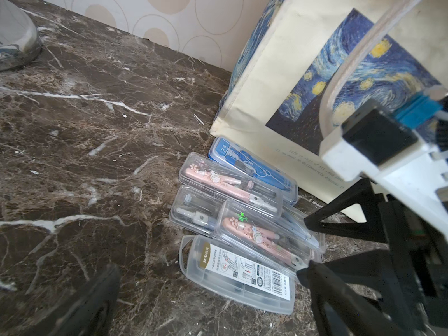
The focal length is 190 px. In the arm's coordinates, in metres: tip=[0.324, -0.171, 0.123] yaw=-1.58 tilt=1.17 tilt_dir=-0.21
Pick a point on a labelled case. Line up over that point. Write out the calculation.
Labelled case: pixel (228, 272)
Spot straight below the gripper: (163, 296)
Gap right in the picture ≈ 0.060 m
Gap up in the picture ≈ 0.021 m
Picture right, in the arm's axes = (cos(yaw), sin(yaw)) = (cos(-1.58), sin(-1.58)) = (-0.009, -1.000)
Picture up, in the arm's axes = (-sin(yaw), cos(yaw)) = (1.000, -0.009)
Move = gap right × picture right + gap up × picture up = 0.060 × (-0.009, -1.000) + 0.021 × (1.000, -0.009) = (0.020, -0.060) m
Goal = tip + move = (0.324, -0.171) + (0.020, -0.060) = (0.344, -0.231) m
Length of the move = √(0.020² + (-0.060)²) = 0.063 m
Lined up before moving (within 0.02 m)? 0.063 ≥ 0.02, so no
